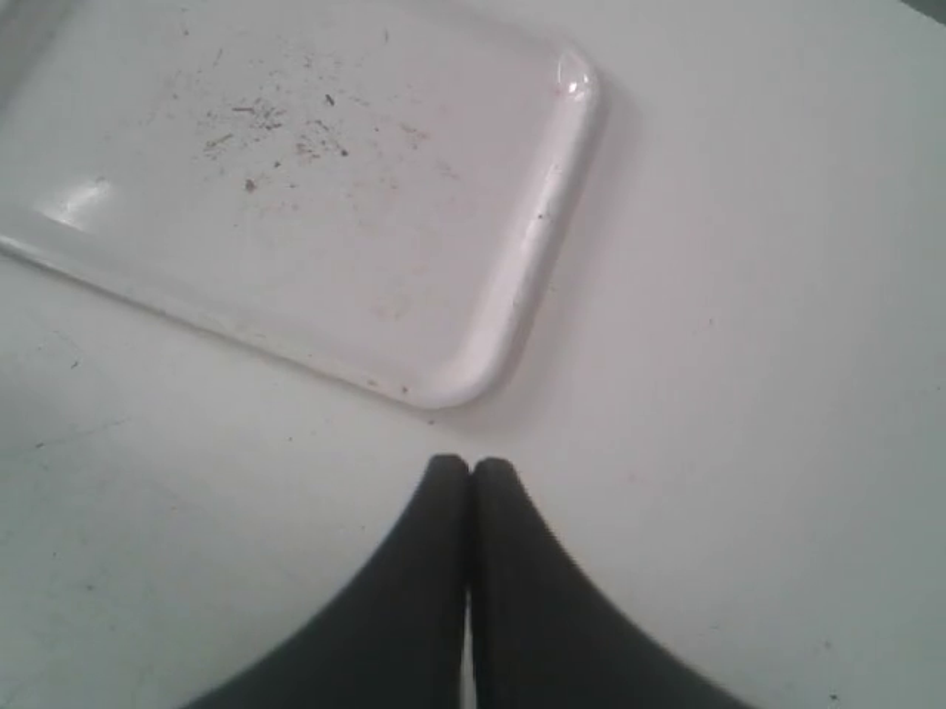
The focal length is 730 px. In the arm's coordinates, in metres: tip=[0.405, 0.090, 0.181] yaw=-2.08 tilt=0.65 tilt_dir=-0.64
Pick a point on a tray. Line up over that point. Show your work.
Tray: pixel (327, 183)
Spot straight below the gripper: (414, 531)
Gap right in the picture ≈ -0.045 m
Gap up in the picture ≈ 0.148 m
Picture right, in the arm's axes = (cos(yaw), sin(yaw)) = (cos(-2.08), sin(-2.08)) = (-0.487, -0.873)
Picture up, in the arm's axes = (-sin(yaw), cos(yaw)) = (0.873, -0.487)
Move = gap right × picture right + gap up × picture up = -0.045 × (-0.487, -0.873) + 0.148 × (0.873, -0.487) = (0.151, -0.033) m
New position = tip + move = (0.405, 0.090) + (0.151, -0.033) = (0.556, 0.057) m
Distance to move = √(0.151² + (-0.033)²) = 0.155 m
Lined up already (within 0.02 m)? 0.155 ≥ 0.02, so no
